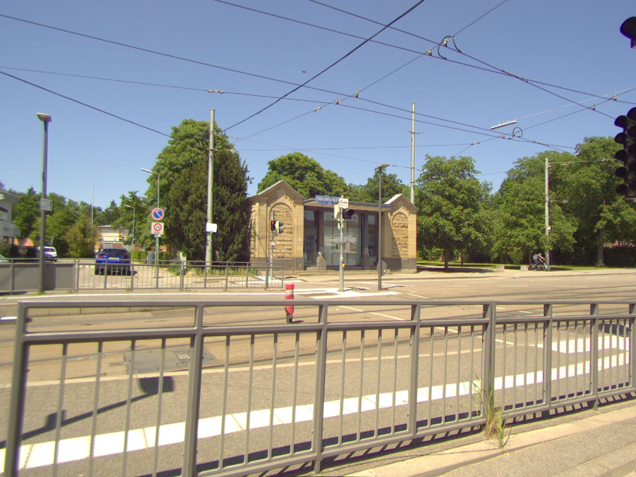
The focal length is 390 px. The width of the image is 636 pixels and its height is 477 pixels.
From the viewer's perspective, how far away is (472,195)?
103 ft

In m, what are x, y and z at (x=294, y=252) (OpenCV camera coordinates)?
(-1.41, 0.78, 23.46)

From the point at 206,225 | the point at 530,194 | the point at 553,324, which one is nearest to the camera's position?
the point at 553,324

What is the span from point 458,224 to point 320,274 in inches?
511

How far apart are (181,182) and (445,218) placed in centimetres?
1849

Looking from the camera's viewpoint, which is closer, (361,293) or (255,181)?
(361,293)

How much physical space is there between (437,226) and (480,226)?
12.5ft

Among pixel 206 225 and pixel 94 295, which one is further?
pixel 206 225

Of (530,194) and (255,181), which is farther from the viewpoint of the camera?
(255,181)

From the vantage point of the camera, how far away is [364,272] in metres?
24.4

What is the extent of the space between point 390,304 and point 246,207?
15.4 m

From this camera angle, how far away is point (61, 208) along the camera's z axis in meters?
64.5

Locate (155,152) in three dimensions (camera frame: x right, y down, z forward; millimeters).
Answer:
(-16056, -8182, 39188)

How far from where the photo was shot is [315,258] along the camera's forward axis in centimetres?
2437

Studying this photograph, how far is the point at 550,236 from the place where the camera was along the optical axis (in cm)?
3576

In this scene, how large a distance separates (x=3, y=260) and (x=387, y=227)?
2076 centimetres

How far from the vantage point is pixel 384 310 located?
9.44 meters

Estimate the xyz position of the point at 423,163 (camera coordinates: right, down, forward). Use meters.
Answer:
(8.96, -6.07, 32.97)

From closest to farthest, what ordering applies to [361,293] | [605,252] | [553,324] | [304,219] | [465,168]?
1. [553,324]
2. [361,293]
3. [304,219]
4. [465,168]
5. [605,252]

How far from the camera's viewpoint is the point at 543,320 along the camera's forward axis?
27.1ft

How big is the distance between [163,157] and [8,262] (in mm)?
26619

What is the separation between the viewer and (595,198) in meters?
42.8

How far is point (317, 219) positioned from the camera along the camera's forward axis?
24620mm
